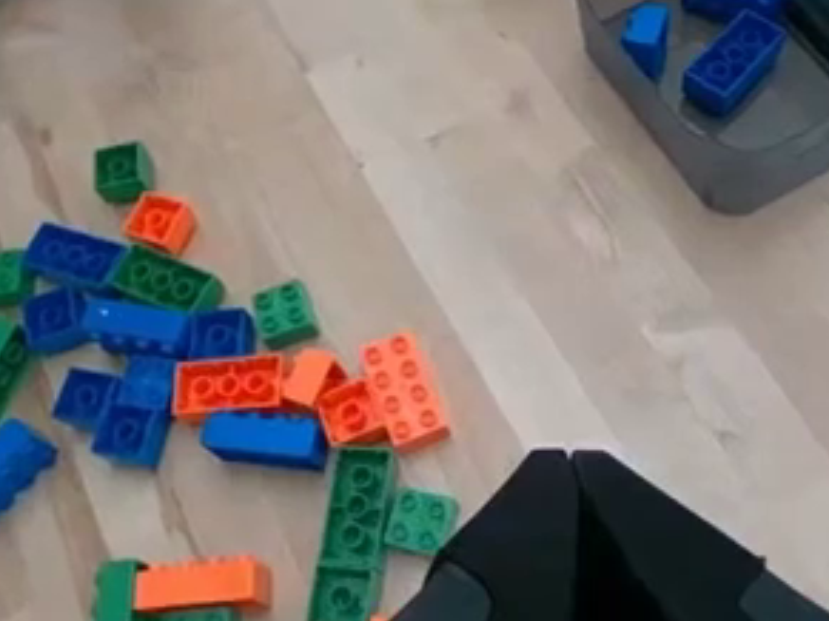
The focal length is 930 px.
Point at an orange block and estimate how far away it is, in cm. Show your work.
Pixel: (215, 582)
Endpoints: (134, 585), (268, 582)
Apparent span = √((268 − 134)² + (585 − 582)²) = 134 px
True span ≈ 7.0 cm
Depth = focal length × true span ÷ apparent span = 930 × 7.0 ÷ 134 = 48.6 cm
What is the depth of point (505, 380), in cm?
53.8
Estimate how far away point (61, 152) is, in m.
0.646
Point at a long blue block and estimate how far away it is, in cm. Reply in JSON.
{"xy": [12, 457], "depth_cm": 52.3}
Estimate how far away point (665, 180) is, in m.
0.581
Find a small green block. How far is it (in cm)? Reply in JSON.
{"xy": [121, 160], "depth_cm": 60.7}
